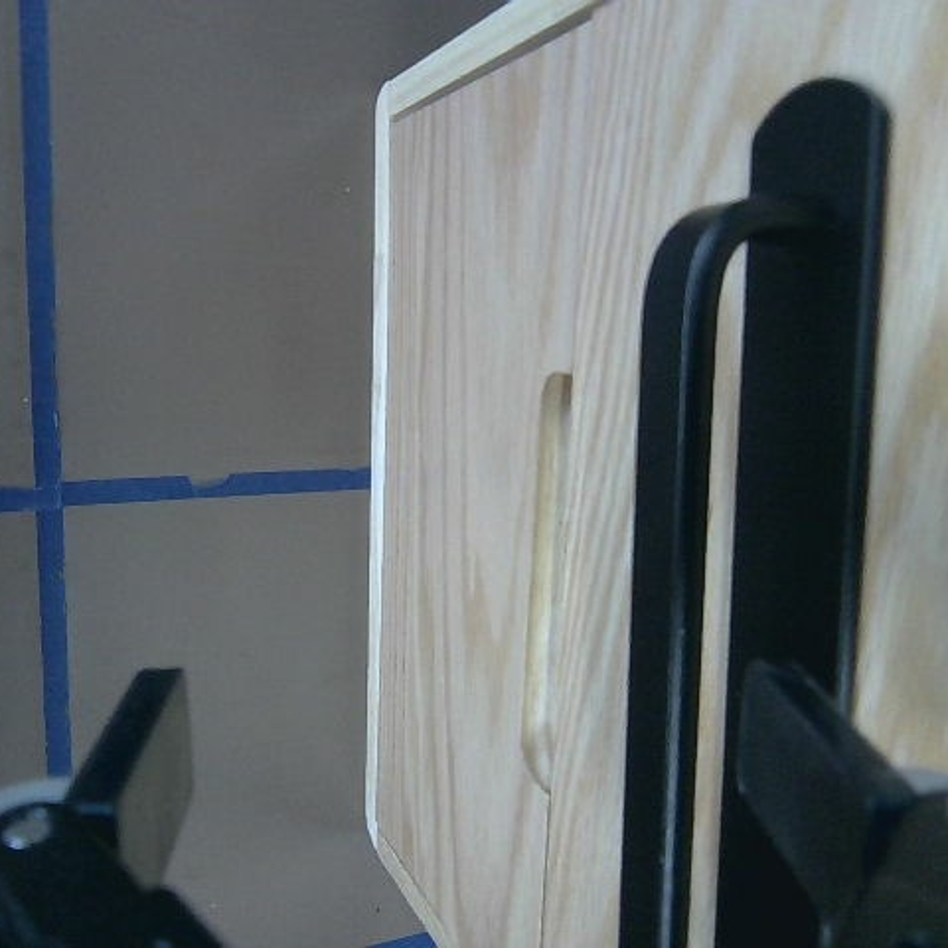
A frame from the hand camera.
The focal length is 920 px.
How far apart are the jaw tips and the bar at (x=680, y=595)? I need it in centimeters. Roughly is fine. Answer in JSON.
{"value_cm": 4}

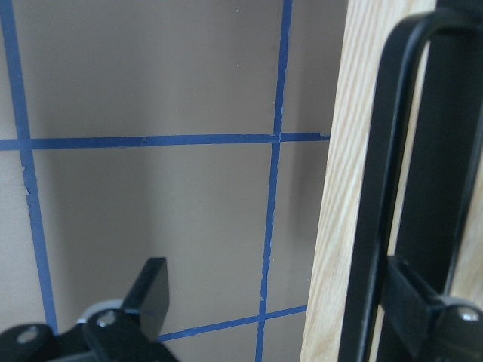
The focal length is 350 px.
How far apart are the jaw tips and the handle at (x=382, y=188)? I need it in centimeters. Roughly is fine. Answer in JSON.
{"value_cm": 6}

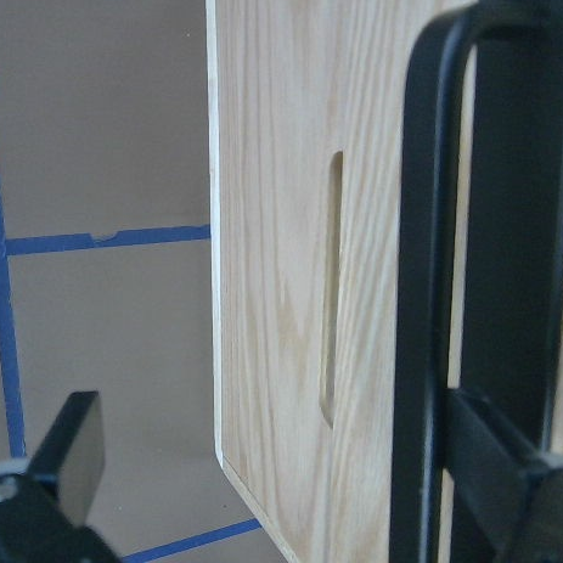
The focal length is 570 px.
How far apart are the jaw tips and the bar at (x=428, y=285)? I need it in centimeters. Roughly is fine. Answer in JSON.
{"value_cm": 6}

